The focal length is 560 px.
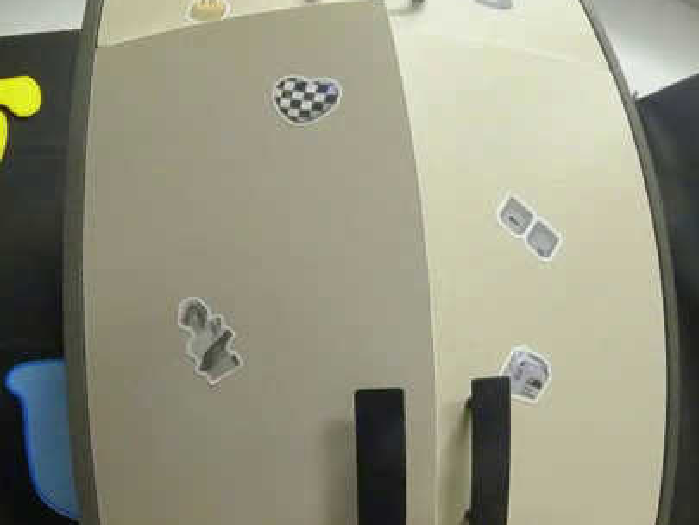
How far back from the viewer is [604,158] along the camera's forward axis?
0.474m

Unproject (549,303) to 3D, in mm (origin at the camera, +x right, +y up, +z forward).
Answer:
(166, -33, 436)

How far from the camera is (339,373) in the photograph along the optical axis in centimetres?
35.9

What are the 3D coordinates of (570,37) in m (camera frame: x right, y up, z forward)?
(0.263, 0.303, 0.558)

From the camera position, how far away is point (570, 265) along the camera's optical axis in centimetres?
44.6

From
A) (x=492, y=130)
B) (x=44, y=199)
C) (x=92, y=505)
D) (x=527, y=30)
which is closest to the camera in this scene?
(x=92, y=505)

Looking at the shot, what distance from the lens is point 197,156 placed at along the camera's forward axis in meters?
0.397

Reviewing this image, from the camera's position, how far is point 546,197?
0.455 metres

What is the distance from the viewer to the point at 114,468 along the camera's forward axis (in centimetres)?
35.8

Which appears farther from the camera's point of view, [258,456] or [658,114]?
[658,114]

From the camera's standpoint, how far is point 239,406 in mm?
361

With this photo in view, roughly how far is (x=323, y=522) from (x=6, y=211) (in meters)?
0.845

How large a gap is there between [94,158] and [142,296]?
0.464ft

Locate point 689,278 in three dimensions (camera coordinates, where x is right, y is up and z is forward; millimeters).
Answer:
(751, -8, 1050)

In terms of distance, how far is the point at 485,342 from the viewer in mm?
417

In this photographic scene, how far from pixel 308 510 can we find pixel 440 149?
1.088ft

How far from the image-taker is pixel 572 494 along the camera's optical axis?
0.406 m

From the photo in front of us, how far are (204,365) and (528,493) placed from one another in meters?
0.286

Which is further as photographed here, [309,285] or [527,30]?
[527,30]

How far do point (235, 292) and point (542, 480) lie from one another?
0.987 ft

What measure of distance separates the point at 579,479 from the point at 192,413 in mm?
327

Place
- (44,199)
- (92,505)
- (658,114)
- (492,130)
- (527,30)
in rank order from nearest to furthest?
(92,505), (492,130), (527,30), (44,199), (658,114)

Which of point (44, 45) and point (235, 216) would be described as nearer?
point (235, 216)
